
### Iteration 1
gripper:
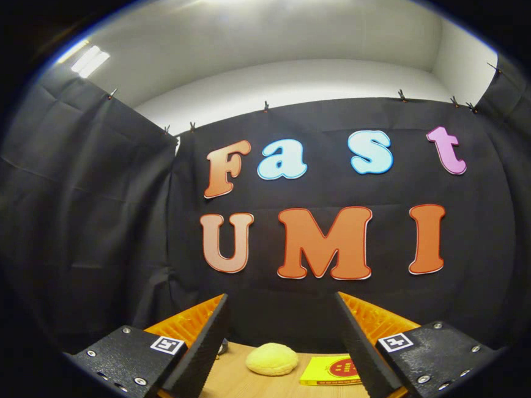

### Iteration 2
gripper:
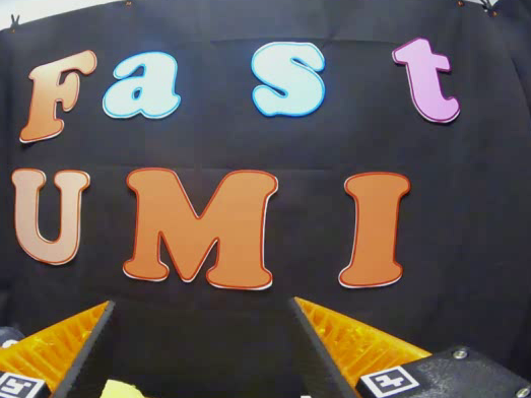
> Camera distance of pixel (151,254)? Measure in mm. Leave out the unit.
772
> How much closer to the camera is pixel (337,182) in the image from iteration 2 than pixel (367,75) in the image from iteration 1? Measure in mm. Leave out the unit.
798
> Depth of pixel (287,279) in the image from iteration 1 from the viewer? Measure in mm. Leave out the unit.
766
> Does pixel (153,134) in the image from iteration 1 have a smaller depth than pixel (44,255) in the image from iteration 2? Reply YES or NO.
NO
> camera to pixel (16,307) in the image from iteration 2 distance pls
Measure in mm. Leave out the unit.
802
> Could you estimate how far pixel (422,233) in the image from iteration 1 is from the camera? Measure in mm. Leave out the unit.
590
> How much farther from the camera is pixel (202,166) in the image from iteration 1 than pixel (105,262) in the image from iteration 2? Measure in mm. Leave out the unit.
433
